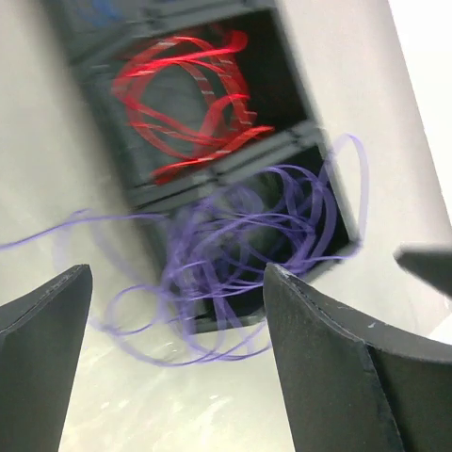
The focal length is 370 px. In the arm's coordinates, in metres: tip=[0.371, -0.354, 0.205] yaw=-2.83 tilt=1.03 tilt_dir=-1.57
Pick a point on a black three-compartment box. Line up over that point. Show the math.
Black three-compartment box: pixel (99, 33)
Where the gripper would land: (81, 265)
Error right in the picture ≈ -0.003 m
Error up in the picture ≈ 0.170 m
Picture right, in the arm's axes = (cos(yaw), sin(yaw)) = (cos(-2.83), sin(-2.83)) = (-0.952, -0.307)
Picture up, in the arm's axes = (-sin(yaw), cos(yaw)) = (0.307, -0.952)
Move = error right * picture right + error up * picture up = -0.003 * (-0.952, -0.307) + 0.170 * (0.307, -0.952) = (0.055, -0.161) m
Goal = tip + move = (0.371, -0.354) + (0.055, -0.161) = (0.426, -0.515) m
Distance to move = sqrt(0.055^2 + (-0.161)^2) = 0.170 m
Lined up to begin with (within 0.02 m)? 0.170 >= 0.02, so no
